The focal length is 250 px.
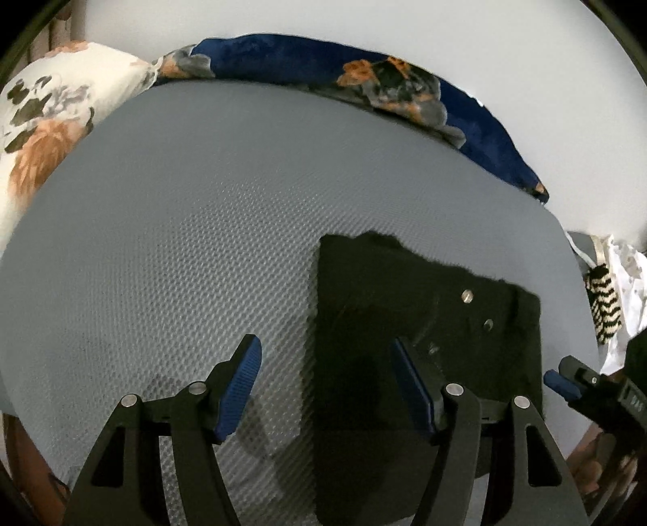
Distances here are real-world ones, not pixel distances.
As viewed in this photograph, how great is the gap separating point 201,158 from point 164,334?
197 millimetres

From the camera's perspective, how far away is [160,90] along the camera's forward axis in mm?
317

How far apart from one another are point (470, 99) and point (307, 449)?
2.098ft

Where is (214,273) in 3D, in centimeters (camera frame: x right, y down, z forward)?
(-8.2, -0.1, 17.4)

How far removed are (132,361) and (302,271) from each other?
0.145 meters

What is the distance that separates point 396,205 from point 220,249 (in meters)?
0.198

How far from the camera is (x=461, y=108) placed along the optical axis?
1.216ft

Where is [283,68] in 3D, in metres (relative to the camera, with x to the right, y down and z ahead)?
(-0.077, -0.385, 0.346)

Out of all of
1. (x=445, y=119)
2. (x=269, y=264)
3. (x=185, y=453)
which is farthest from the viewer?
(x=445, y=119)

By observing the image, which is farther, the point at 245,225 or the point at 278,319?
the point at 245,225

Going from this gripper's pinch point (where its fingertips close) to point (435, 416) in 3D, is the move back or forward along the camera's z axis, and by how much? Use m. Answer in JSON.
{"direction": "back", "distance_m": 0.066}

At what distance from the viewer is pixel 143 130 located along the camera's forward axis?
243 millimetres

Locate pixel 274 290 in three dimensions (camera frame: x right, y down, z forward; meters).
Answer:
(-0.037, 0.012, 0.181)

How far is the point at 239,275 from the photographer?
0.179 meters

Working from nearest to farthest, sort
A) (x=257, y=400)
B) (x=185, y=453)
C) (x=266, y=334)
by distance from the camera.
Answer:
(x=185, y=453), (x=257, y=400), (x=266, y=334)

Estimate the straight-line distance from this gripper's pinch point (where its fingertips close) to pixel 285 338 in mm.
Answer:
44

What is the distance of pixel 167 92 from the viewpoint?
1.032ft

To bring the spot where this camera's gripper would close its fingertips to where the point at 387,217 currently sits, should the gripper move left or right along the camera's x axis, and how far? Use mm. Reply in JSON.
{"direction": "right", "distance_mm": 67}

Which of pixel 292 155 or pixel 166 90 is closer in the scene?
pixel 292 155

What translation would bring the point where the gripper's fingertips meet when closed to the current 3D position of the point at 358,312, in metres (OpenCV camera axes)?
(0.022, -0.010, 0.028)

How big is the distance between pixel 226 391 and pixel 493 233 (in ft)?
1.310

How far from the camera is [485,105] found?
0.403m

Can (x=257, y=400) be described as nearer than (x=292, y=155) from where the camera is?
Yes

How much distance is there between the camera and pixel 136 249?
16.4 centimetres

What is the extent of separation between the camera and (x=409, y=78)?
35.1 cm

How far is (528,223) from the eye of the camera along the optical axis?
1.318 feet

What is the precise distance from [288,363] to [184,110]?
0.396m
